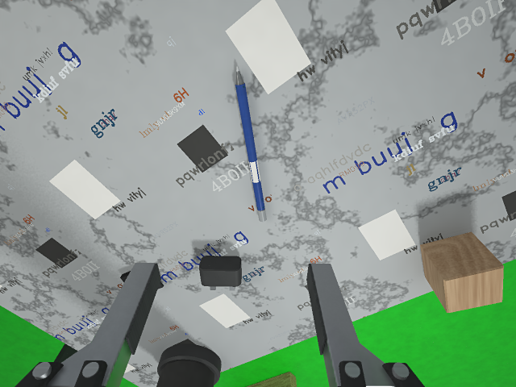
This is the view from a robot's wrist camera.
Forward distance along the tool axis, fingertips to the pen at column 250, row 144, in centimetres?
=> The pen at column 250, row 144: 13.8 centimetres.
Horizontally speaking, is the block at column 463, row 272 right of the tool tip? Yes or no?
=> yes
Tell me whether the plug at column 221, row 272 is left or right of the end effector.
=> Left, as far as I can tell.
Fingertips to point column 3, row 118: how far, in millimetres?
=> It measures 256 millimetres.
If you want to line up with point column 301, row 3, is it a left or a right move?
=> It's right for point column 301, row 3.
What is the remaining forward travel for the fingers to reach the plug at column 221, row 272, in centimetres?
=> 12.2 centimetres in the pointing direction.
